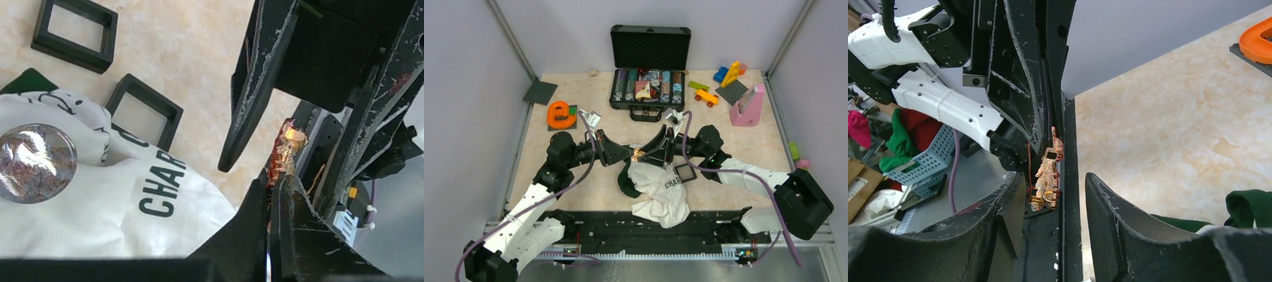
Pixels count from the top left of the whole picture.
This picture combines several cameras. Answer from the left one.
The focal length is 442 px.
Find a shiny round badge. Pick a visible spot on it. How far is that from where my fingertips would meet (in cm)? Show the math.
Where the fingertips would meet: at (276, 187), depth ≈ 14.9 cm
Shiny round badge: at (32, 162), depth ≈ 22.9 cm
Forward = object depth - fingertip depth = 22.9 - 14.9 = 8.0 cm
Right of the fingertips ≈ -12.8 cm
Down from the fingertips ≈ -0.2 cm
Distance = sqrt(forward^2 + right^2 + down^2) = sqrt(8.0^2 + (-12.8)^2 + (-0.2)^2) = 15.1 cm
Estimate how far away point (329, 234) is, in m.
0.096
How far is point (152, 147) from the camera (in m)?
0.396
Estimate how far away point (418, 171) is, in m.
0.842
